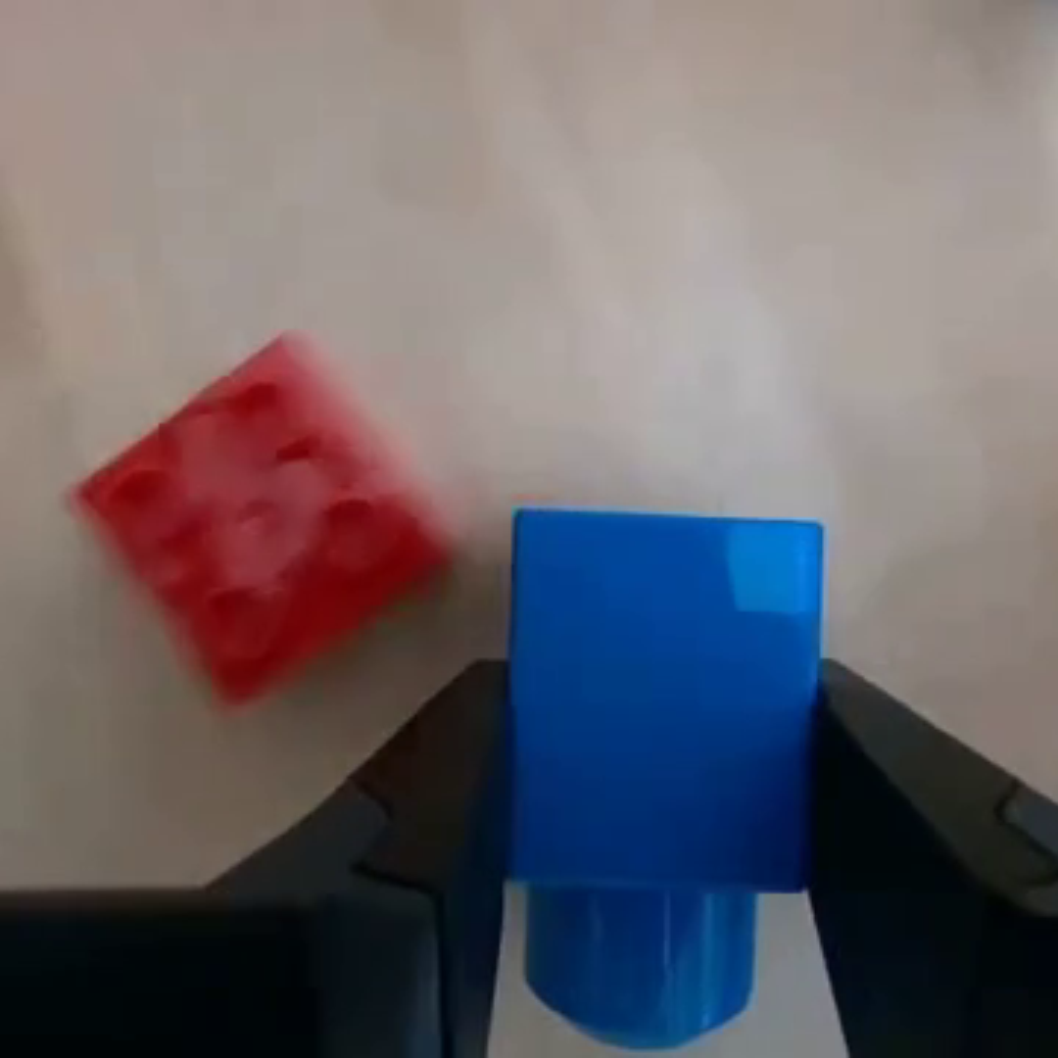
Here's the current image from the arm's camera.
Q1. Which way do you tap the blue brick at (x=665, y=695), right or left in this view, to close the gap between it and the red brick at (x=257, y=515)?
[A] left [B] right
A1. A

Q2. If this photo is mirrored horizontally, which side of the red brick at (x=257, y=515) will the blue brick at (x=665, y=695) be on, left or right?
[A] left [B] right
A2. A

